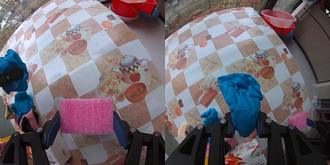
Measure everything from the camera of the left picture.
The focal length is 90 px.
Straight-line distance, the pink sponge at (86, 116) to the surface at (127, 75): 12.8 centimetres.
As far as I can tell, the pink sponge at (86, 116) is 9.8 centimetres from the camera.
Comparing the surface at (88, 125) with the surface at (63, 21), the nearer to the camera is the surface at (88, 125).
The distance from the camera to the surface at (127, 75) is 16.9 centimetres.
Along the camera's viewing axis, the surface at (71, 144) is 18.9 centimetres out.
Along the camera's viewing axis, the surface at (94, 153) is 16.8 centimetres out.
The surface at (83, 96) is at a depth of 19.2 centimetres.
